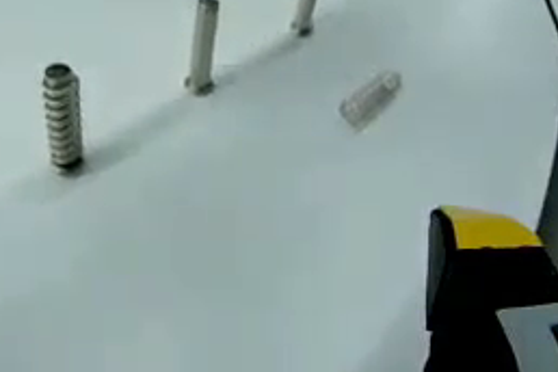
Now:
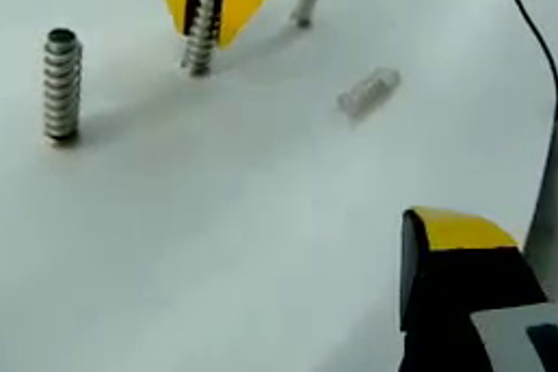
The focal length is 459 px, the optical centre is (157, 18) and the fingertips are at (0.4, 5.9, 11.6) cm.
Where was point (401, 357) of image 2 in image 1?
[426, 356]
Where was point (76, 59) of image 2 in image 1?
[74, 91]
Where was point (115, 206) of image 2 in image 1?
[121, 229]
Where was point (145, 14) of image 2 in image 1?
[146, 34]
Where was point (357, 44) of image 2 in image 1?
[359, 48]
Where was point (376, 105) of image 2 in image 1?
[378, 109]
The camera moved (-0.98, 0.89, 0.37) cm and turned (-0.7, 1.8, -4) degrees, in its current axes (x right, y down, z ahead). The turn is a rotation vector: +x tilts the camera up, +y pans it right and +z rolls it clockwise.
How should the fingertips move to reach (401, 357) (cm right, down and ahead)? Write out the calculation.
Same point in image 1: (426, 356)
Lens distortion: too large to triangulate
Depth by eye ≈ 12.1 cm
Right of the camera ≈ 9.3 cm
Down from the camera ≈ 13.1 cm
Offset = (right, down, depth) - fingertips = (9.3, 13.1, 12.1) - (0.4, 5.9, 11.6) = (8.9, 7.2, 0.5) cm
Is that point where the fingertips would close? no
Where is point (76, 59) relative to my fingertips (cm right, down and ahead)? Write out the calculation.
Same point in image 1: (74, 91)
Lens distortion: small
Corrected for the turn = (74, 91) rotated by (0.7, -1.8, 4) degrees = (54, 79)
Parallax in x = 54 - 76 = -22 px
Pixels from centre = 54 - 157 = -103 px
Depth = (focal length * move right - pixels from centre * move ahead) / parallax = (459 * (-0.98) - (-103) * 0.37) / (-22) = (-449.82 - (-38.11)) / (-22) = -411.71 / (-22) = 18.7 cm
Right of the camera = (x - centre x) * depth / focal length = (76 - 157) * 18.7 / 459 = -3.3 cm
Down from the camera = (y - centre y) * depth / focal length = (59 - 18) * 18.7 / 459 = 1.7 cm
Offset = (right, down, depth) - fingertips = (-3.3, 1.7, 18.7) - (0.4, 5.9, 11.6) = (-3.7, -4.2, 7.1) cm
Is that point where the fingertips would close? no
